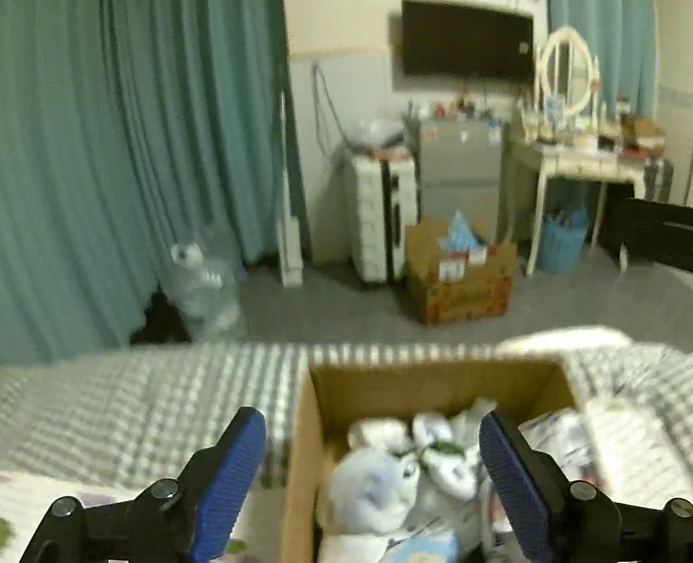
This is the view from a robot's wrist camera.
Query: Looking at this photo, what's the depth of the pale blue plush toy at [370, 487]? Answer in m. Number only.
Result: 0.223
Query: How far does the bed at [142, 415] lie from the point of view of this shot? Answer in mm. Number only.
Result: 362
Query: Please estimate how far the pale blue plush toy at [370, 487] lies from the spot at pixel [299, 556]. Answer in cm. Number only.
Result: 6.8
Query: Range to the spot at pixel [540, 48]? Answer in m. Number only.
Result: 1.503
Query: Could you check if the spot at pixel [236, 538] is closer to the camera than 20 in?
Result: Yes.
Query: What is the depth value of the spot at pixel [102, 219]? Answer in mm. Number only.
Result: 1396
